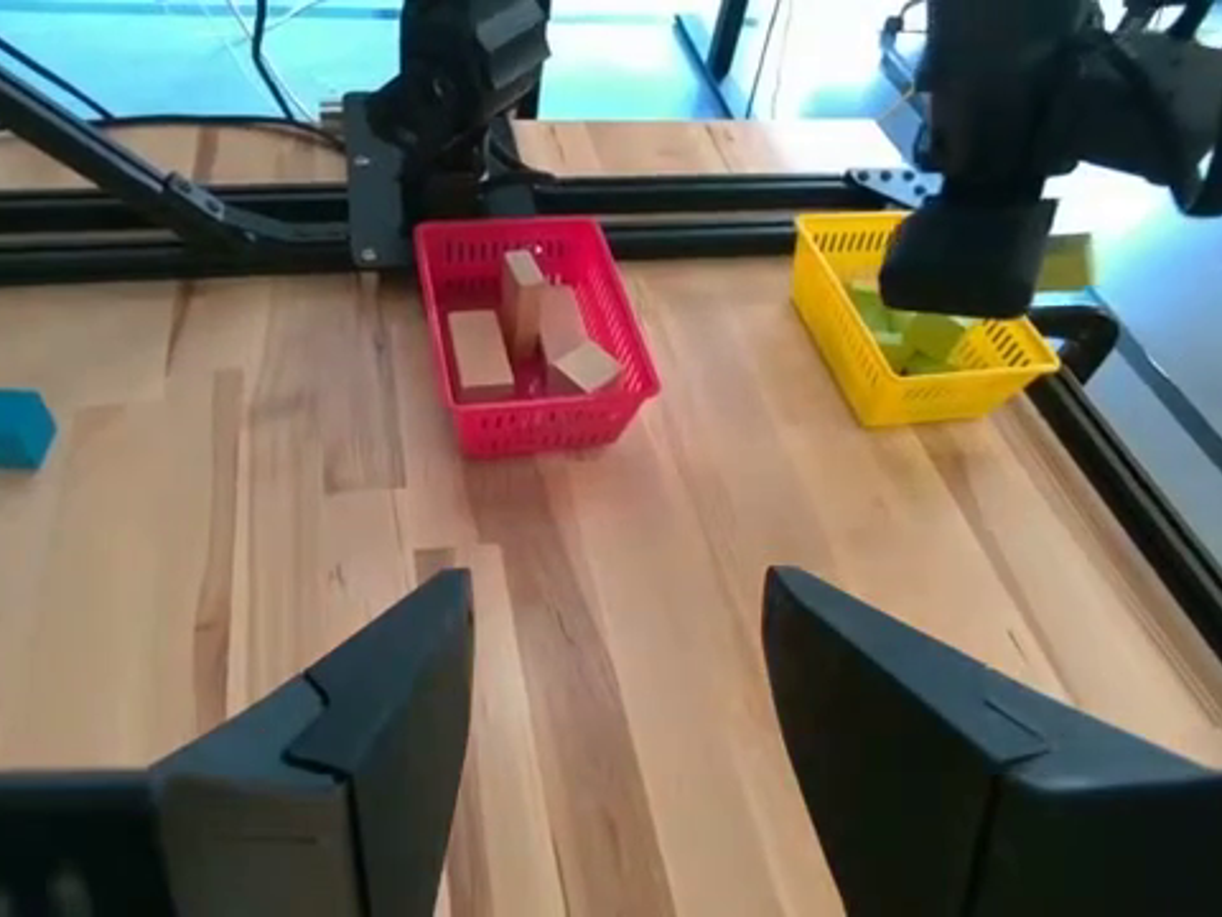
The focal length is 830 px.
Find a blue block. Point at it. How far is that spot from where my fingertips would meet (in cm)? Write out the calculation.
Where the fingertips would meet: pixel (631, 601), depth ≈ 10.9 cm
Blue block: pixel (6, 424), depth ≈ 41.0 cm
Ahead = object depth - fingertip depth = 41.0 - 10.9 = 30.1 cm
Right of the fingertips ≈ -28.2 cm
Down from the fingertips ≈ -3.6 cm
Distance = √(ahead² + right² + down²) = √(30.1² + (-28.2)² + (-3.6)²) = 41.4 cm
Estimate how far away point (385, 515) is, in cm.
43.5
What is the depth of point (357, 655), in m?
0.079
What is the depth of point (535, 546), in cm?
43.3
